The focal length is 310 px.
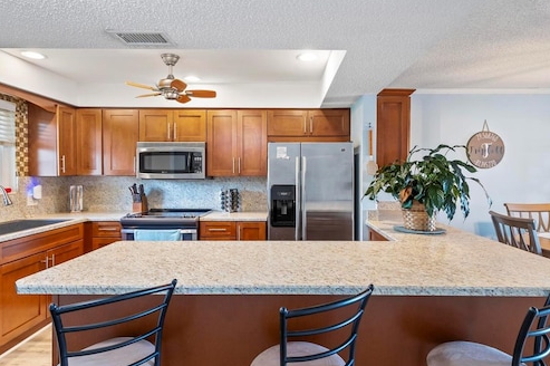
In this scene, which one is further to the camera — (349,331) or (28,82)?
(28,82)

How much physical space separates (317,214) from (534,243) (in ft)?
5.88

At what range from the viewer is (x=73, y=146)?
374 cm

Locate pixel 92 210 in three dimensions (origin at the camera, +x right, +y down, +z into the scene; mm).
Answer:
(-2270, 331, 4055)

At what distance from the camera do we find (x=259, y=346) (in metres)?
1.34

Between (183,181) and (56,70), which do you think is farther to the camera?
(183,181)

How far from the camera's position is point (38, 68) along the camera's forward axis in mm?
3242

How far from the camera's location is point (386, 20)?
58.6 inches

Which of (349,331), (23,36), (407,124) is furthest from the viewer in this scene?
(407,124)

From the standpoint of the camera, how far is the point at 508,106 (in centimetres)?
359

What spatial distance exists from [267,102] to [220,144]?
0.75m

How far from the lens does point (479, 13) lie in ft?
6.00

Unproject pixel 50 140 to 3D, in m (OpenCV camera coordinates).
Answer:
(-2.44, -0.48, 3.55)

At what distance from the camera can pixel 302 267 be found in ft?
4.45

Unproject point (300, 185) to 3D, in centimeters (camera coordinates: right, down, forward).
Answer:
(28, 2, 325)

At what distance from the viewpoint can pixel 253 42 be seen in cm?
182

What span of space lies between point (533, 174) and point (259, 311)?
3993mm

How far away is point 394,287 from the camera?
1.13 m

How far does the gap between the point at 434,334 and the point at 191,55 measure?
2.71 m

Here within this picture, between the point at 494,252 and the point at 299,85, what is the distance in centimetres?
268

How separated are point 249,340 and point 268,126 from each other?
2.67 meters

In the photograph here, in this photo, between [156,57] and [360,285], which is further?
[156,57]

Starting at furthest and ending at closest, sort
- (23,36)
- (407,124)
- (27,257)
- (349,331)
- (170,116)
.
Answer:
(170,116)
(407,124)
(27,257)
(23,36)
(349,331)
